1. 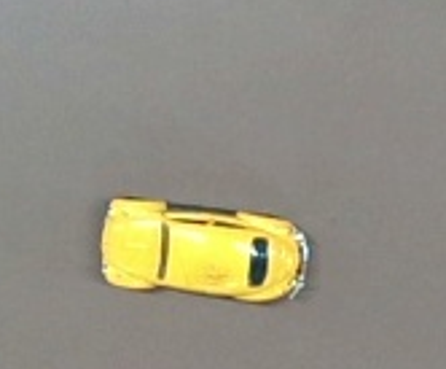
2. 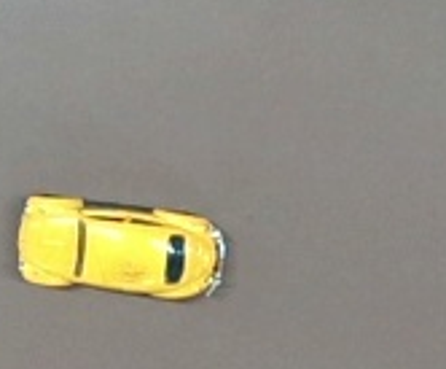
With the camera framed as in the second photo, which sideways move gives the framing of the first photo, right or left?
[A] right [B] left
B
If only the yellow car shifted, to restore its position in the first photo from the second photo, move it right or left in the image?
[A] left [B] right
B
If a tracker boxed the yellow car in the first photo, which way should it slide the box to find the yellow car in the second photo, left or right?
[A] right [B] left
B
